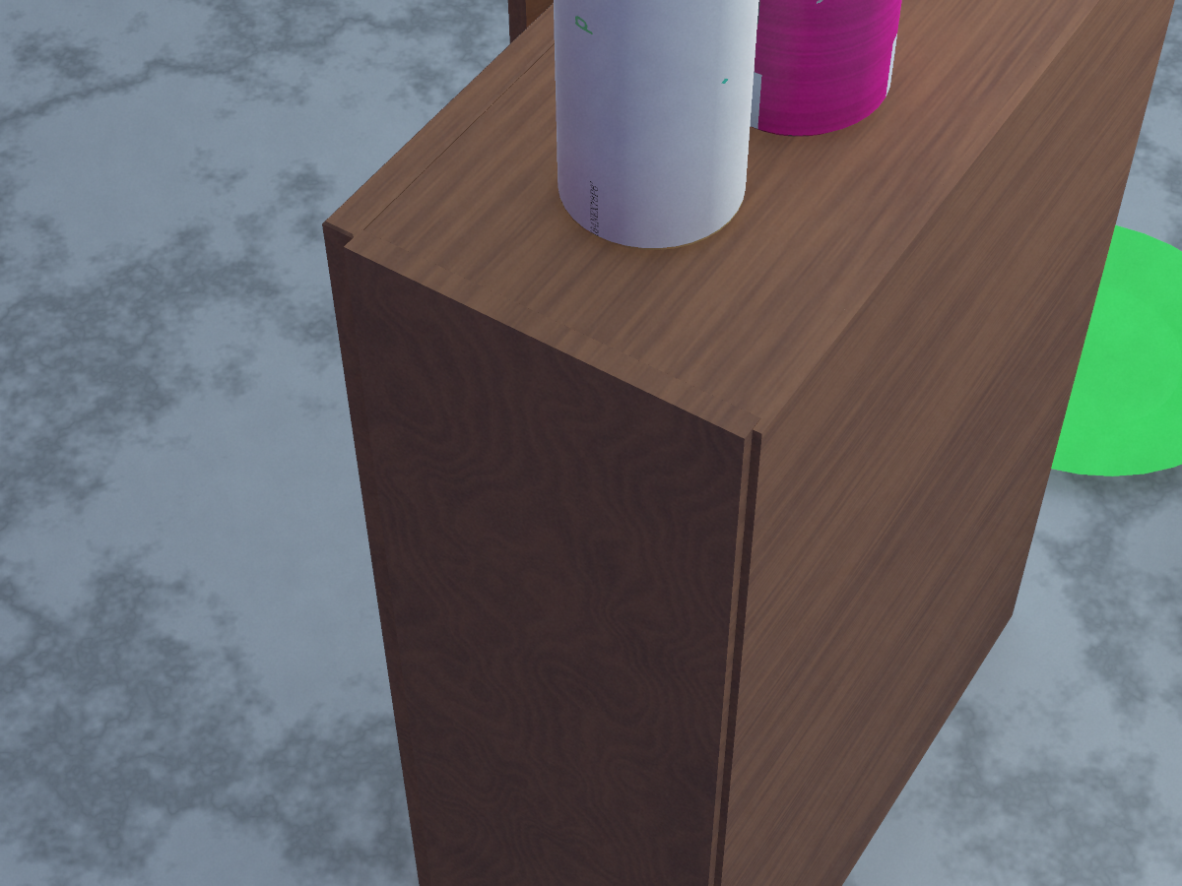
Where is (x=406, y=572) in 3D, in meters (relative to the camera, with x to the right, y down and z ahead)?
(-0.076, 0.053, 0.847)

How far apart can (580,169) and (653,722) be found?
0.239m

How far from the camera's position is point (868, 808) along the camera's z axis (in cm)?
112.8

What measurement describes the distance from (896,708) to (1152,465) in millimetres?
361

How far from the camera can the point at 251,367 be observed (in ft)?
4.654

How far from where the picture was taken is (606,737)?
84.5 centimetres

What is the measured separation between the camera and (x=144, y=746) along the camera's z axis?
4.015 ft

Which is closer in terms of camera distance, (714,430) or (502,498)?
(714,430)

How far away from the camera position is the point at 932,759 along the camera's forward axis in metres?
1.215

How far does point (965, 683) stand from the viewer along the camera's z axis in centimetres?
123.7

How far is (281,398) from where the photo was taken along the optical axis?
140.0 centimetres

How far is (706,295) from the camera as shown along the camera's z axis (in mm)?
695

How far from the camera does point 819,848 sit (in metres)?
1.051

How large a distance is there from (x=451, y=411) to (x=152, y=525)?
63.6 cm

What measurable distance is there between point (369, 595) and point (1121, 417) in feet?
1.693

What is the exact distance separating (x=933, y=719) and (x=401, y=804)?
31.3cm

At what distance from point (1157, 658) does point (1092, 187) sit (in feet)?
1.397

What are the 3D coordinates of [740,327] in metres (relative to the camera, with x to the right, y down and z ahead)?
(0.050, -0.039, 0.685)

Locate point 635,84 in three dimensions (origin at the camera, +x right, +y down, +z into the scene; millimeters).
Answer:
(14, -113, 648)

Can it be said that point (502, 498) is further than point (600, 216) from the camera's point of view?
Yes

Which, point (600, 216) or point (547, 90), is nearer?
point (600, 216)
